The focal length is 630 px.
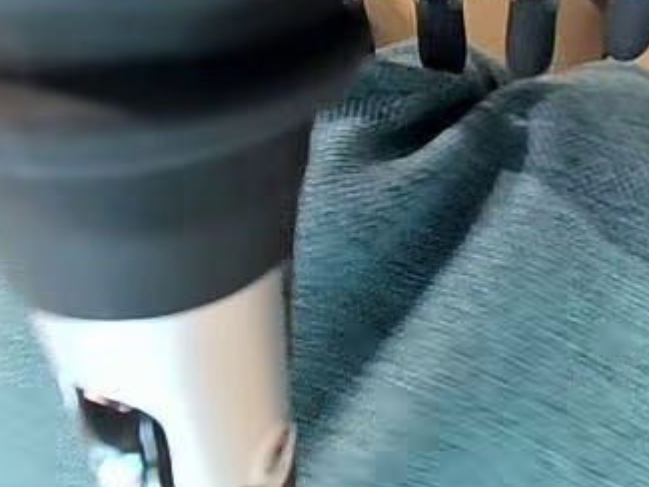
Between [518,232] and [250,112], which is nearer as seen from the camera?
[250,112]

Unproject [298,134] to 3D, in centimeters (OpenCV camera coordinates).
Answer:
(-0.3, -1.1, 6.5)

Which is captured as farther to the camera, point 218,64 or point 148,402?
point 148,402

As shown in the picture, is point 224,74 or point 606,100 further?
point 606,100

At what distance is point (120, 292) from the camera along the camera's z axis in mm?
66

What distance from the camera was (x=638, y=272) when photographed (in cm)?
12.3

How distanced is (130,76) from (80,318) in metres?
0.03

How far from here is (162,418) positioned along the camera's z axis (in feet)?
0.25

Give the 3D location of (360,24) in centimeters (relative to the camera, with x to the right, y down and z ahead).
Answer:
(0.4, -2.5, 7.0)

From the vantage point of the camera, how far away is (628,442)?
122mm

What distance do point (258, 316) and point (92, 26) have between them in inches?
1.39

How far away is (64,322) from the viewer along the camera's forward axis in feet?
0.23

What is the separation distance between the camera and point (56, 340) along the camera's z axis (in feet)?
0.24

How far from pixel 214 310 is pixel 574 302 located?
83mm

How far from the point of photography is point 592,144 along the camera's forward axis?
0.13 m

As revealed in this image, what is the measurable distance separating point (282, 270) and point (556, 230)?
75 millimetres

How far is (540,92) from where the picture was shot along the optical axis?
14.3 centimetres
